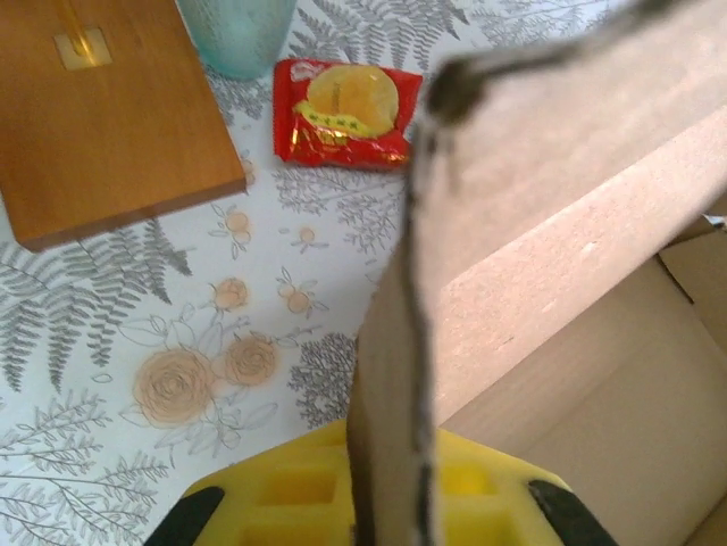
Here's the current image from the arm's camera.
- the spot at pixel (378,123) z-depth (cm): 28
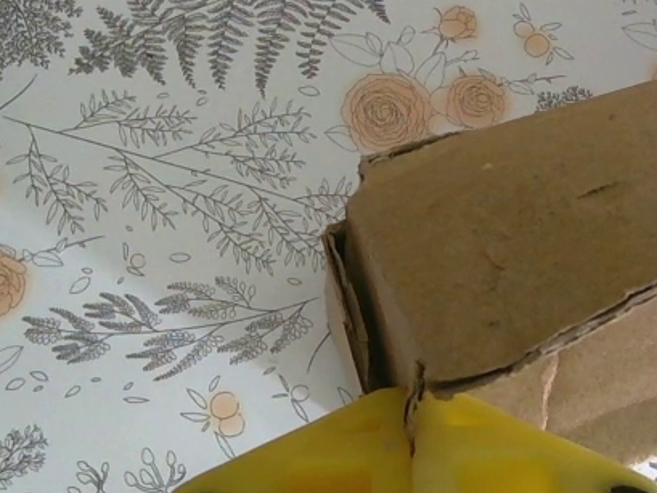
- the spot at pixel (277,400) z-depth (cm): 25
